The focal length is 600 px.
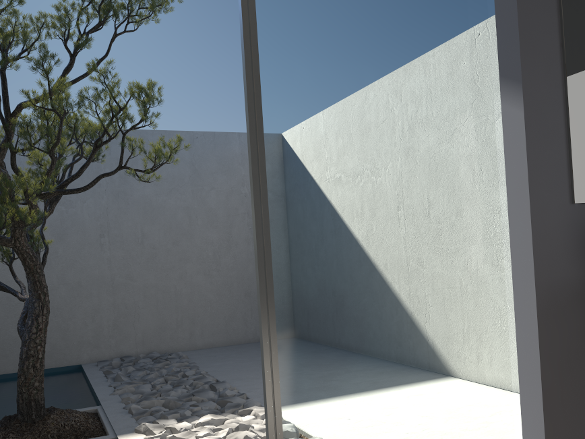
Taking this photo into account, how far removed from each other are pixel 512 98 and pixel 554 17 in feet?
1.04

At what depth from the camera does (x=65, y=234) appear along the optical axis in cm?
696

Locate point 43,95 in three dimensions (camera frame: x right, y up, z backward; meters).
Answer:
(-1.35, 0.67, -3.32)

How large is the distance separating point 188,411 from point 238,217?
3807 mm

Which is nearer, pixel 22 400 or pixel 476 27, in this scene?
pixel 476 27

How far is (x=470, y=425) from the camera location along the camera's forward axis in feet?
6.18

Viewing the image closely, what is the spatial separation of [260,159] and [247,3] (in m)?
0.43

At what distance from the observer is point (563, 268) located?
1.94m

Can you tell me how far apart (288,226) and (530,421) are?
105 centimetres

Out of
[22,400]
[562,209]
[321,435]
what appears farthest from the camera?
[22,400]

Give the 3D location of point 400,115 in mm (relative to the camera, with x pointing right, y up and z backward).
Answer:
(337, 323, -1870)

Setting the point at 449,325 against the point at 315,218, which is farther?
the point at 449,325

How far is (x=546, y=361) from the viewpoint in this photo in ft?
6.17

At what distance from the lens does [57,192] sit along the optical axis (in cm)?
364

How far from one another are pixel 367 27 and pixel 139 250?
5889 millimetres

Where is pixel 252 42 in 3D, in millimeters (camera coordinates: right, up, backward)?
(-110, 488, -1679)

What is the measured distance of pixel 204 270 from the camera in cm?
756

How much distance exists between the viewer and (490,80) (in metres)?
2.02

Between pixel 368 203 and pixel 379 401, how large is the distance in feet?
1.96

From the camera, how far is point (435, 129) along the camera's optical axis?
1917 millimetres

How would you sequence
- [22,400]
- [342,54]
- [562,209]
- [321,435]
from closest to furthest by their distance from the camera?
[321,435] < [342,54] < [562,209] < [22,400]

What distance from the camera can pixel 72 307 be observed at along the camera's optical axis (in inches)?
272

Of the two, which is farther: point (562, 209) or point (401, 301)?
point (562, 209)
